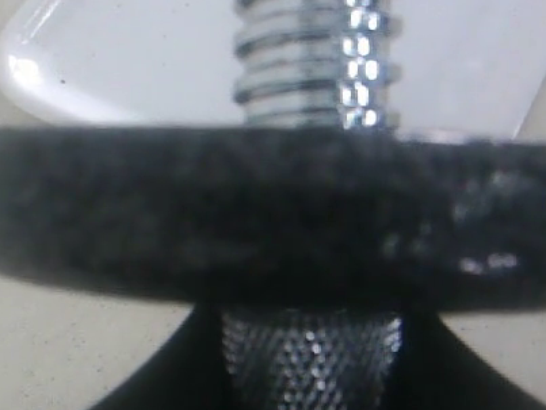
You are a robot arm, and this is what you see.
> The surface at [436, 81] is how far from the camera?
Approximately 23.7 cm.
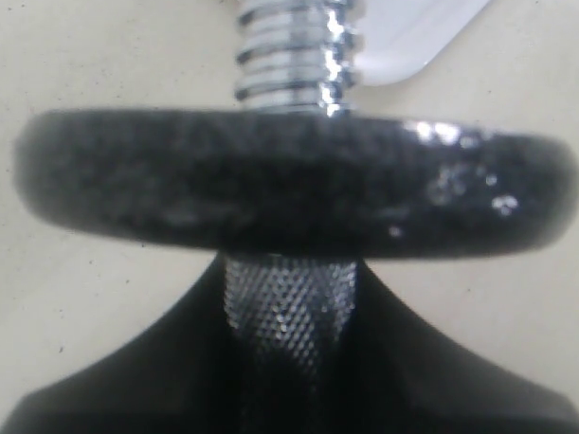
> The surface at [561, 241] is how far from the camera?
Approximately 18.2 cm.
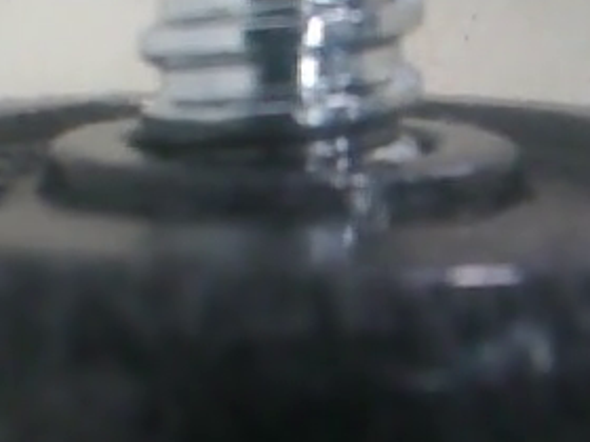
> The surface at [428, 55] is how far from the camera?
Approximately 20.3 cm.
